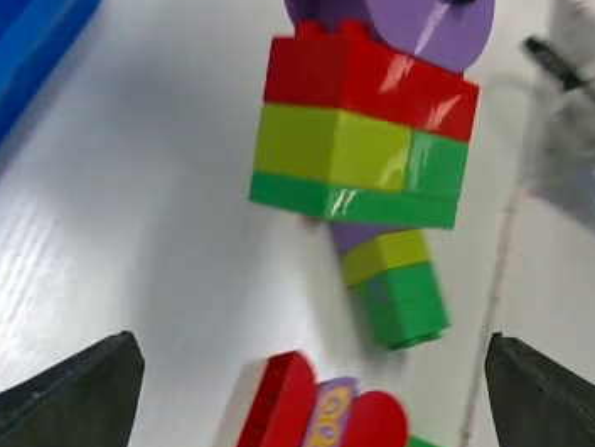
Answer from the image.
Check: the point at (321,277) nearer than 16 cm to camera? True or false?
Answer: false
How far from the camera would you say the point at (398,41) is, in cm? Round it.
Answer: 18 cm
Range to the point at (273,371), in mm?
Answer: 339 mm
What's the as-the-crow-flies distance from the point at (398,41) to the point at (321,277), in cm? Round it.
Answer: 22 cm
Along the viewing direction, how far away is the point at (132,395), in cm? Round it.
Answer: 15 cm
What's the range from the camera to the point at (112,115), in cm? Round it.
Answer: 36 cm
